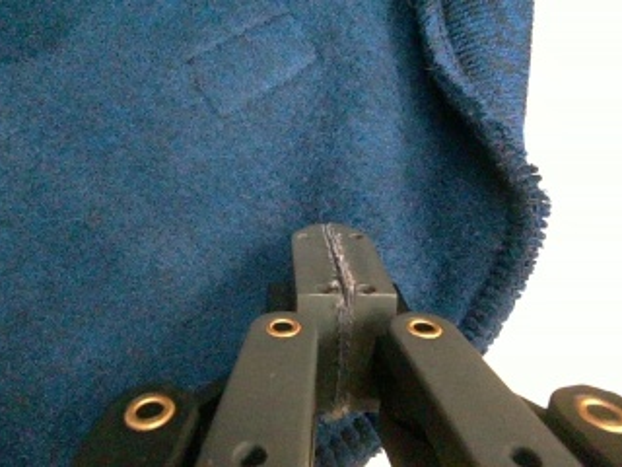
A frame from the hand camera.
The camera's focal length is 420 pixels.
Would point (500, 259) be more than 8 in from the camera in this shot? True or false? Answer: False.
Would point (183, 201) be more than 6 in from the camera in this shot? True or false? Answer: False.
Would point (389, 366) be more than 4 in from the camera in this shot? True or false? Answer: False.
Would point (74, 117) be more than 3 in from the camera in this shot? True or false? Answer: True.
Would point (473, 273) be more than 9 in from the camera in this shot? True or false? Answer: False.
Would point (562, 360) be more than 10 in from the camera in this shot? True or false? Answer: False.
